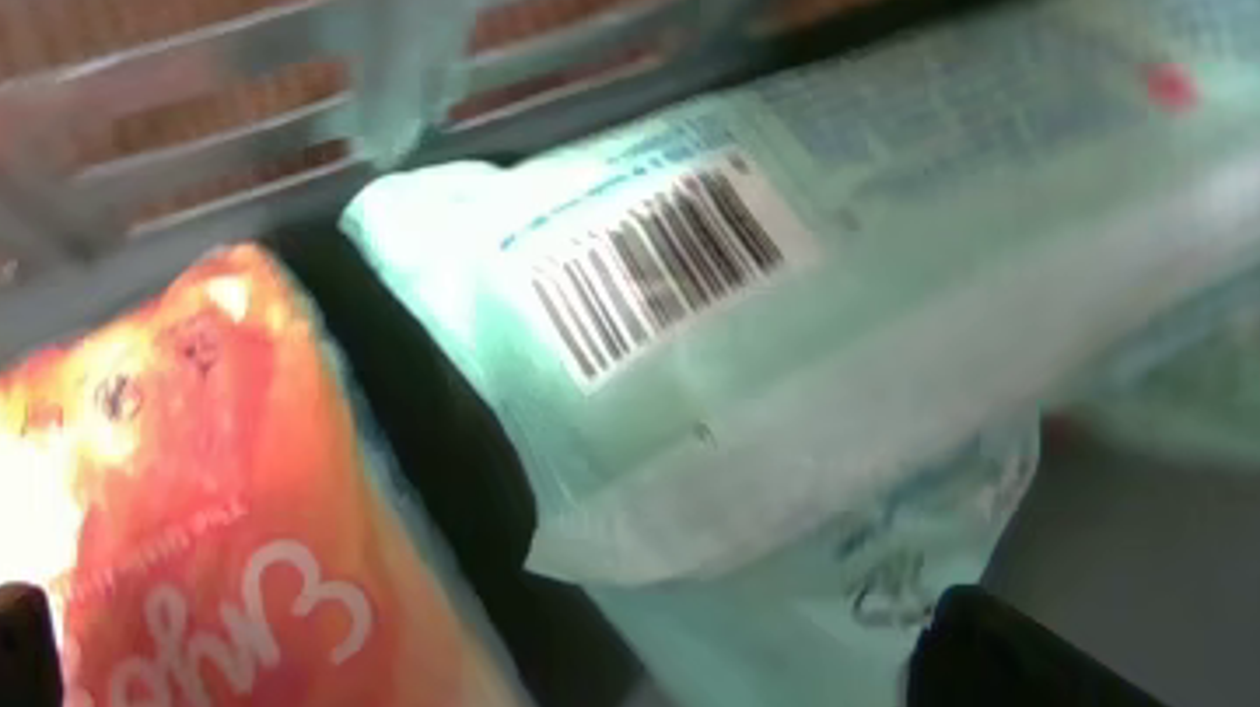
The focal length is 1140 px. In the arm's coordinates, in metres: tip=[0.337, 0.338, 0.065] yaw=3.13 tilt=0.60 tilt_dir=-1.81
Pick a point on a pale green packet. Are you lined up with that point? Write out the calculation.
Pale green packet: at (768, 299)
Going straight down, the gripper lands at: (451, 616)
Offset right in the picture ≈ 0.030 m
Offset up in the picture ≈ 0.030 m
Picture right, in the arm's axes = (cos(yaw), sin(yaw)) = (cos(3.13), sin(3.13)) = (-1.000, 0.012)
Picture up, in the arm's axes = (-sin(yaw), cos(yaw)) = (-0.012, -1.000)
Move = offset right × picture right + offset up × picture up = 0.030 × (-1.000, 0.012) + 0.030 × (-0.012, -1.000) = (-0.030, -0.030) m
Target = tip + move = (0.337, 0.338) + (-0.030, -0.030) = (0.307, 0.308) m
Length of the move = √((-0.030)² + (-0.030)²) = 0.042 m
Lined up (within 0.02 m)? 0.042 ≥ 0.02, so no
